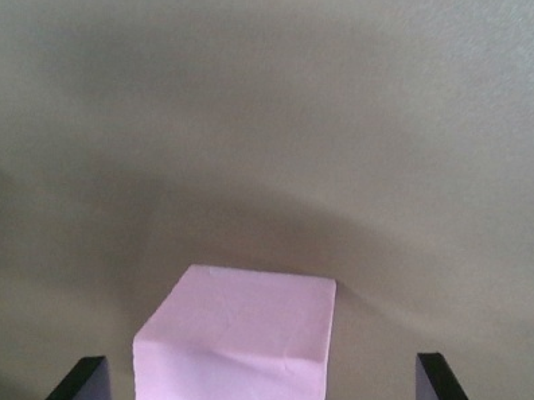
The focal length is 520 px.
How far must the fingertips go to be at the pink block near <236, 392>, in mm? 13
